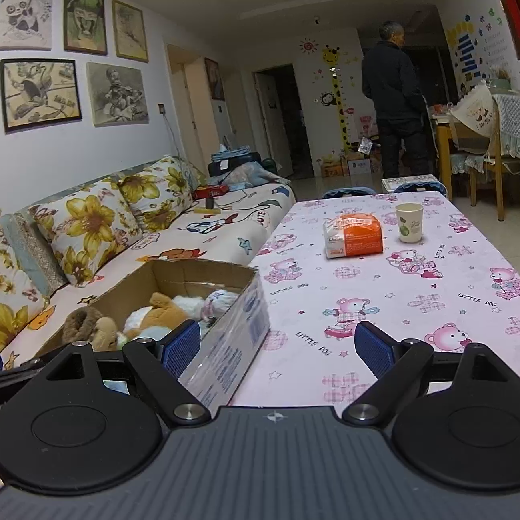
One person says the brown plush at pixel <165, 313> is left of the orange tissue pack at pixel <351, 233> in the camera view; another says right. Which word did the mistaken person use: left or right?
Right
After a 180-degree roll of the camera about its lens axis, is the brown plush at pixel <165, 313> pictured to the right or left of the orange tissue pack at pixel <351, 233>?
Right
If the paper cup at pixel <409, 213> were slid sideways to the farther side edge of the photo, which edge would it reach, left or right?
Left
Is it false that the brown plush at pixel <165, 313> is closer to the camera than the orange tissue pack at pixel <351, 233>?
No
